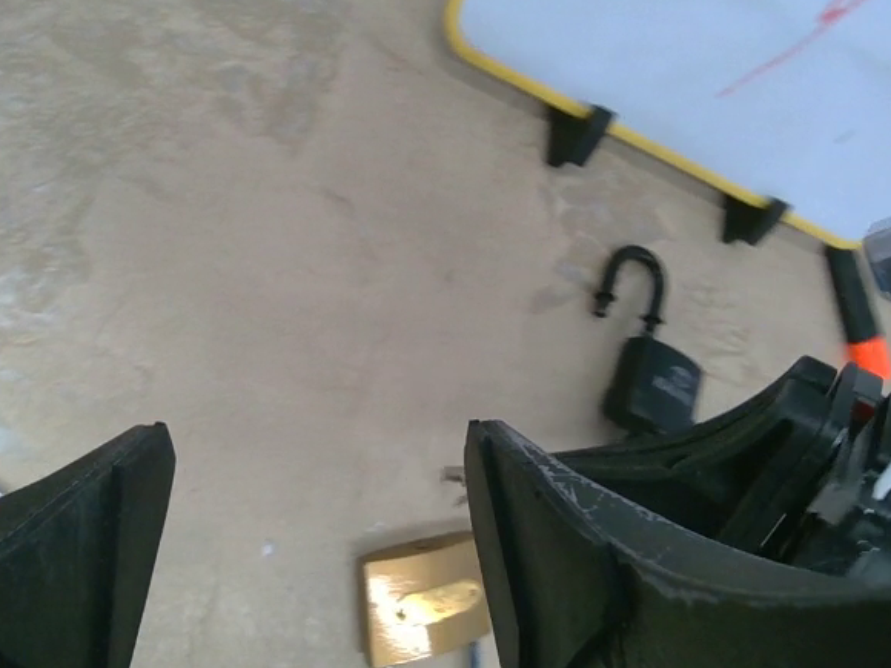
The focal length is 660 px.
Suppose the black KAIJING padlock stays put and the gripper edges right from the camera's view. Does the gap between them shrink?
Yes
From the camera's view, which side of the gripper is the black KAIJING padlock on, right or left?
Right
